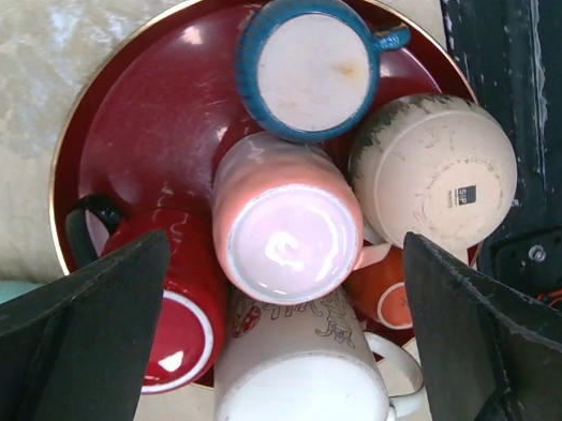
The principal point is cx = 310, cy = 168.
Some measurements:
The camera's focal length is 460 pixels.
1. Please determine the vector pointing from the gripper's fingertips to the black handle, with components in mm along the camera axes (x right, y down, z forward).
-127, 13, 114
